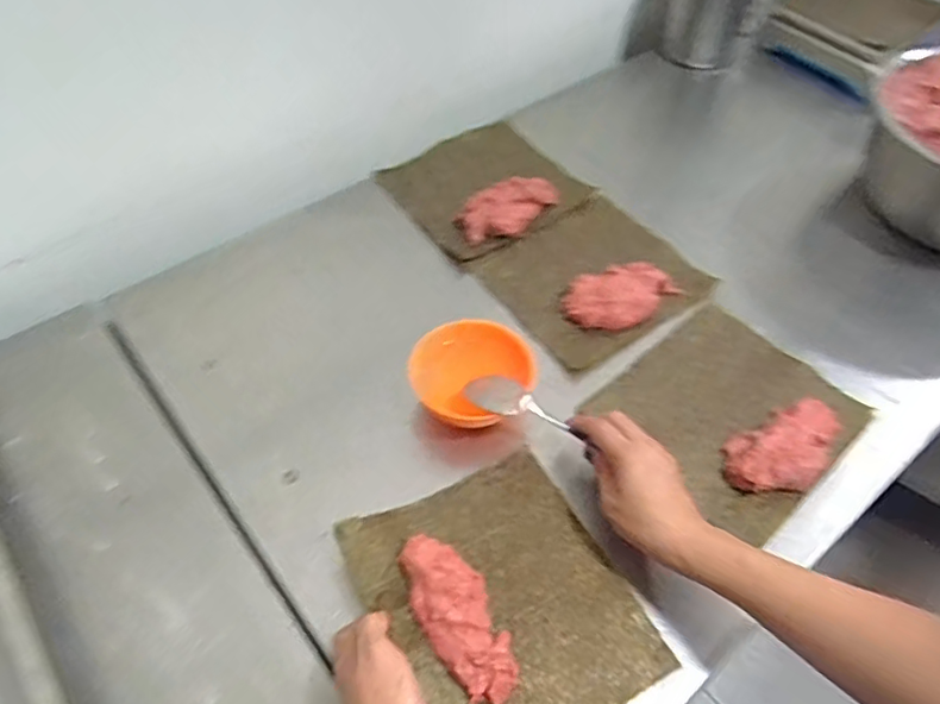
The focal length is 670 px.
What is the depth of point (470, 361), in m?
0.572
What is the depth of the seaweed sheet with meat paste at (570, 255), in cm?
70.7
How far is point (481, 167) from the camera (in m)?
0.764
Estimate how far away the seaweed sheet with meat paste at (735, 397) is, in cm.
60.4
